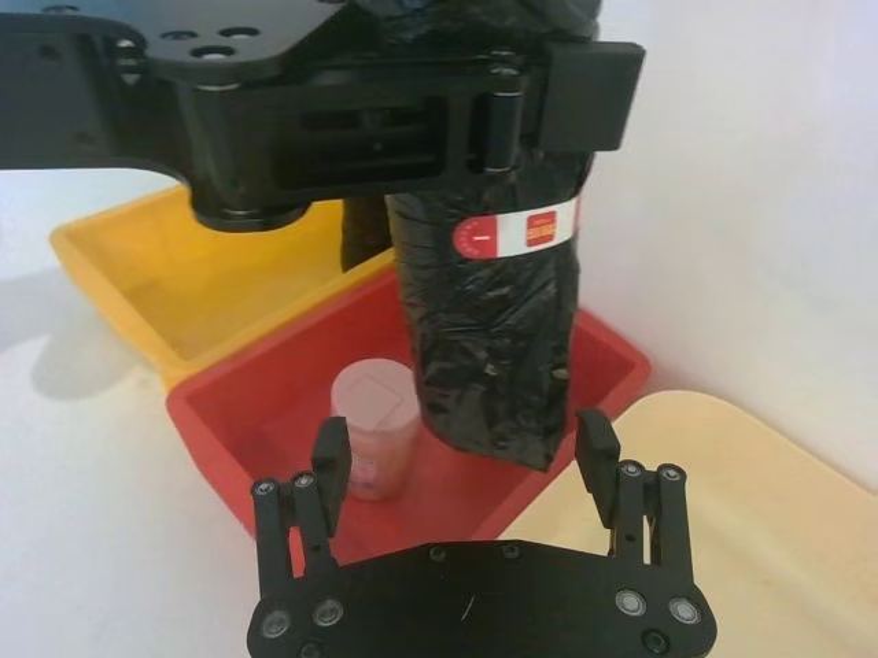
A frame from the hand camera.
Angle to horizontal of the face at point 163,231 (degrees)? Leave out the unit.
85
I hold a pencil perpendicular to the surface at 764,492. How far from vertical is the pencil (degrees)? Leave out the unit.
78
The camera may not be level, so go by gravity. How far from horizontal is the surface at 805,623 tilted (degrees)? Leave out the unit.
4
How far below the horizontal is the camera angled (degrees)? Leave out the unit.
53
